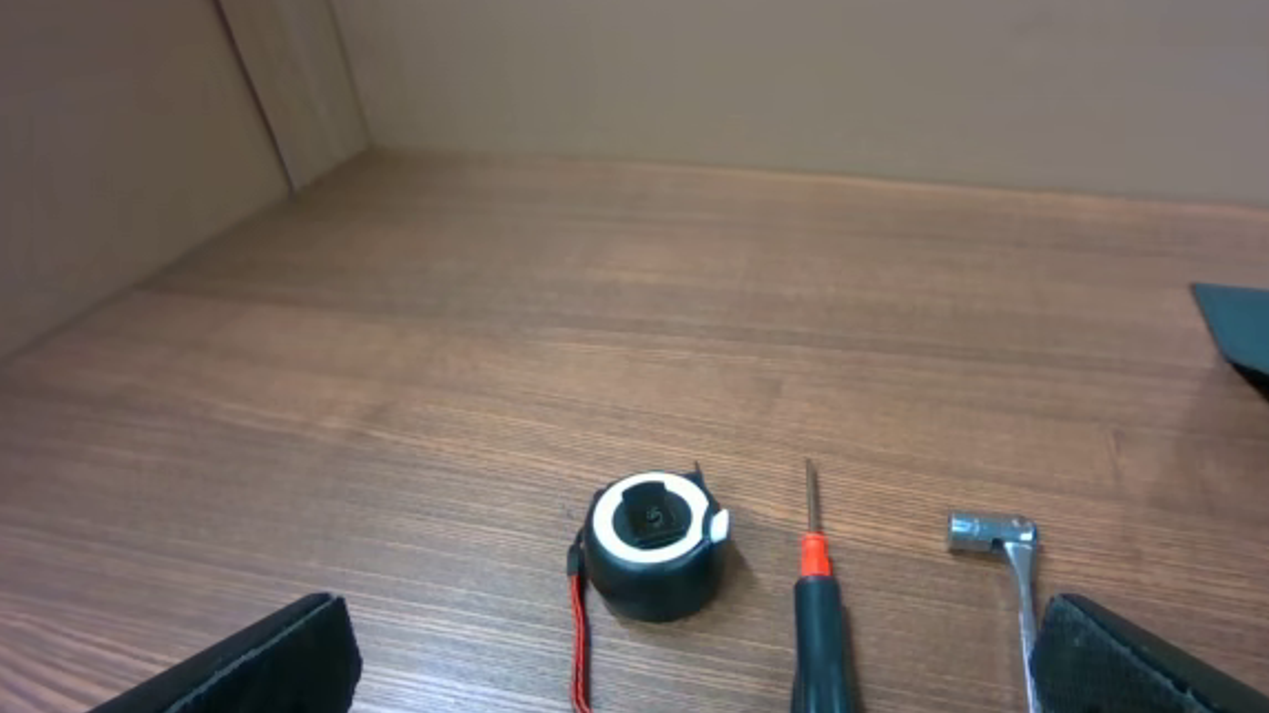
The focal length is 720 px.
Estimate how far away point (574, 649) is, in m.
0.265
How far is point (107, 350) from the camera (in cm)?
43.9
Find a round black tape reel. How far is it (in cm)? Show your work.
Pixel: (658, 523)
Edge pixels: (655, 472), (655, 621)
Apparent size = 621 − 472 = 149 px
True size ≈ 5.6 cm
Depth = focal length × true size / apparent size = 720 × 5.6 / 149 = 27.1 cm
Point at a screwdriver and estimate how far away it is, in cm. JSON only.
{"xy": [824, 705], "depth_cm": 22.5}
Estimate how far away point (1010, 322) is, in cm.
42.4
